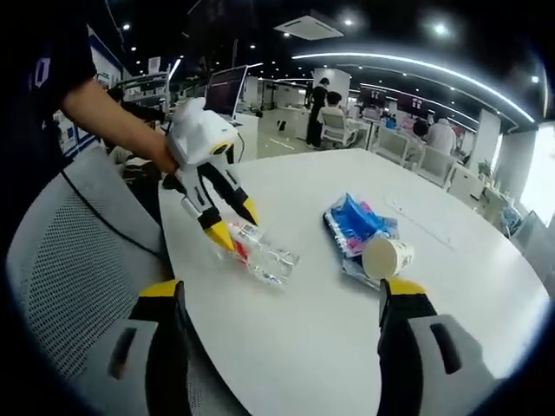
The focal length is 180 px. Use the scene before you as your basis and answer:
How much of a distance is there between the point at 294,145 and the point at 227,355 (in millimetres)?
4054

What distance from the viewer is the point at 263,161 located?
2.270 ft

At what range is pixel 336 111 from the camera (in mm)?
2455

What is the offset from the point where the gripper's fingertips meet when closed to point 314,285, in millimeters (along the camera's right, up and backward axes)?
(42, -73, -138)

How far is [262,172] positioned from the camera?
0.609 meters

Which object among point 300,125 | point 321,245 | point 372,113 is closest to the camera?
point 321,245

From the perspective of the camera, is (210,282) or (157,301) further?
(210,282)

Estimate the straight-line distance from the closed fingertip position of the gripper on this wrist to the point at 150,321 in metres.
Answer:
0.102

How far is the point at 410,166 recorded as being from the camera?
183.0cm

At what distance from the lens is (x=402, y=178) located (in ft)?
2.458

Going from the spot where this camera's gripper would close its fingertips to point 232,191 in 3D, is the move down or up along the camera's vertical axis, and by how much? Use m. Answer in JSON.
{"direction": "up", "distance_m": 0.074}

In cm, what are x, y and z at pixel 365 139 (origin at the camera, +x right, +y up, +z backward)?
(169.8, 130.7, -323.3)

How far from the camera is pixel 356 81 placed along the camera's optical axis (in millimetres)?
4701

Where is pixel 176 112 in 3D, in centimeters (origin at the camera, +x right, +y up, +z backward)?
(-11.9, 10.5, -16.6)

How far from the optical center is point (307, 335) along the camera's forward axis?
0.193 meters

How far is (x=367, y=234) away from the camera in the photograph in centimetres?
30.5

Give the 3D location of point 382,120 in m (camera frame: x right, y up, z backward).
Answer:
(1.889, 1.544, -2.758)

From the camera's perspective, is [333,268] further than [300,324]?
Yes

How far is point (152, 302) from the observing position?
0.220 ft

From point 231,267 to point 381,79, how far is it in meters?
6.459

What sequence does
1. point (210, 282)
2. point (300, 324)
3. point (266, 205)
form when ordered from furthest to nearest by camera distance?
point (266, 205), point (210, 282), point (300, 324)

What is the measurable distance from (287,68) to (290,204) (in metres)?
6.448

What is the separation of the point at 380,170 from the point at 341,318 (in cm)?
77.1

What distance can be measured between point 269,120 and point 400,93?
12.806 ft

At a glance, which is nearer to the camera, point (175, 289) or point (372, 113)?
point (175, 289)

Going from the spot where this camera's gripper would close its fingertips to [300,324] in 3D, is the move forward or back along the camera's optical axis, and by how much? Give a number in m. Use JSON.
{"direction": "forward", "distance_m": 0.080}

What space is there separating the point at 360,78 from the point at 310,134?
341.1cm
